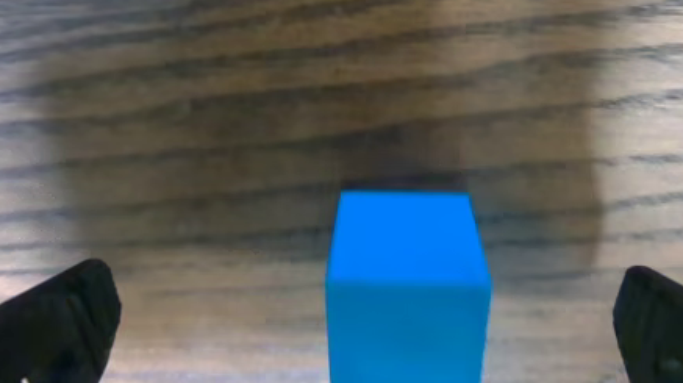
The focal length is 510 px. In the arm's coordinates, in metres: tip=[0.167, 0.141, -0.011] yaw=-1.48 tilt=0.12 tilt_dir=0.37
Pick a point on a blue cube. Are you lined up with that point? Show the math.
Blue cube: at (407, 289)
Going straight down, the gripper lands at: (365, 292)
Offset right in the image ~ 0.007 m
Offset up in the image ~ 0.014 m
Image right, in the arm's axes = (cos(yaw), sin(yaw)) = (cos(-1.48), sin(-1.48)) = (0.091, -0.996)
Image up, in the arm's axes = (-sin(yaw), cos(yaw)) = (0.996, 0.091)
Move = offset right * image right + offset up * image up = 0.007 * (0.091, -0.996) + 0.014 * (0.996, 0.091) = (0.015, -0.006) m
Target = tip + move = (0.167, 0.141) + (0.015, -0.006) = (0.182, 0.135) m
Length of the move = sqrt(0.015**2 + (-0.006)**2) = 0.016 m
Lined up (within 0.02 m)? 0.016 < 0.02, so yes
